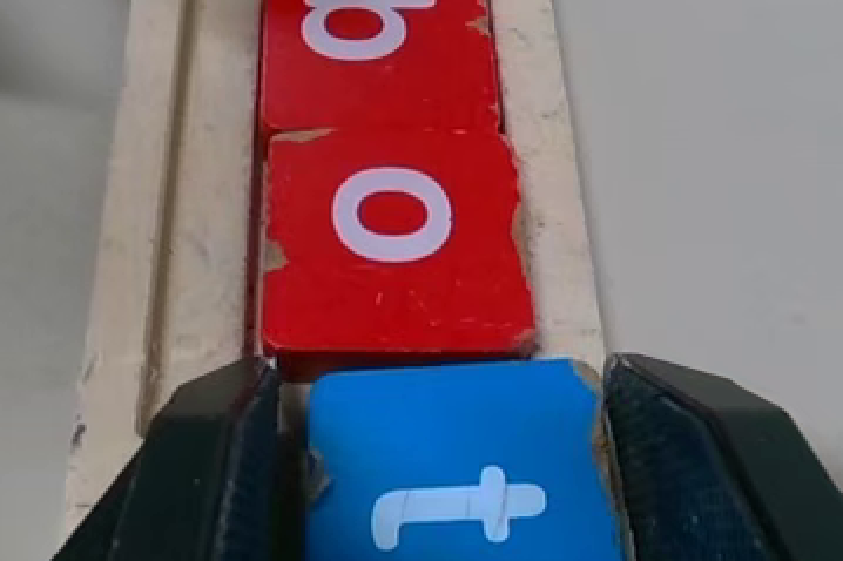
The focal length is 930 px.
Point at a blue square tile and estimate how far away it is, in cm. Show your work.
Pixel: (463, 536)
Endpoints: (306, 529), (616, 517)
Size in the image = √((616 − 306)² + (529 − 517)²) = 310 px
Actual size ≈ 3.0 cm
Depth = focal length × actual size ÷ size in the image = 930 × 3.0 ÷ 310 = 9.0 cm
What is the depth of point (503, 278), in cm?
10.4
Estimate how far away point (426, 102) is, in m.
0.119
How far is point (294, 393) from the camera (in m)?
0.103
